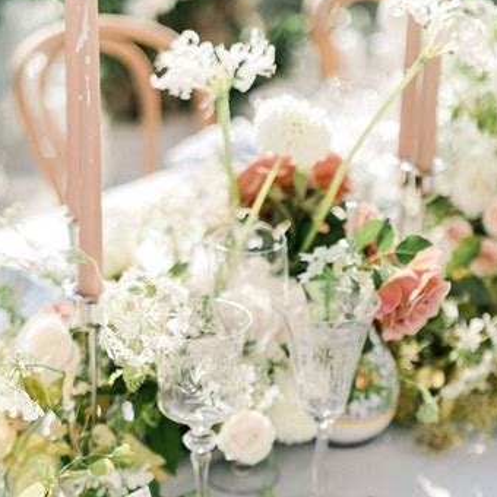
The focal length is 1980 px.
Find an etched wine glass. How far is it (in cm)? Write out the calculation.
Position in the image: (258, 293)
Edges: (243, 494), (255, 222)
Span in the image = sqrt((255 - 243)^2 + (494 - 222)^2) = 272 px
Real span ≈ 21.2 cm
Depth = focal length * real span / span in the image = 1980 * 21.2 / 272 = 154.3 cm
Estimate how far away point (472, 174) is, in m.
1.73
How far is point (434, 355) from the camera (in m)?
1.68
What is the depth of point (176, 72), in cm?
149.4
